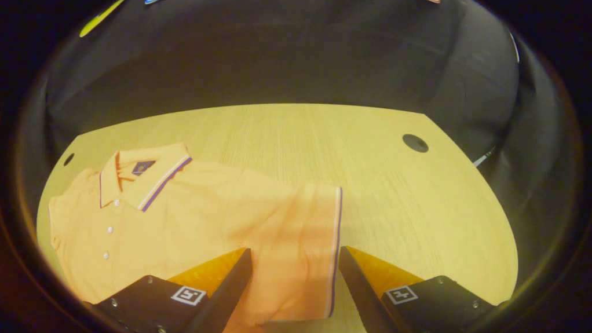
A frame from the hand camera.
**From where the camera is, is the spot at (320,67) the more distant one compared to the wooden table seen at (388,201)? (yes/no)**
Yes.

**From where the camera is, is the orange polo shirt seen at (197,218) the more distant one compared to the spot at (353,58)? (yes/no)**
No.

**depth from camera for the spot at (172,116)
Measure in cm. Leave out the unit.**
32.7

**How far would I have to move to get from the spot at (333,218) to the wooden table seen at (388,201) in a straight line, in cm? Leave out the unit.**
6.5

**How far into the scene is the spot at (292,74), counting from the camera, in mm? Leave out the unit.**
306

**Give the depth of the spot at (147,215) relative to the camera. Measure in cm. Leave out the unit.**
14.5

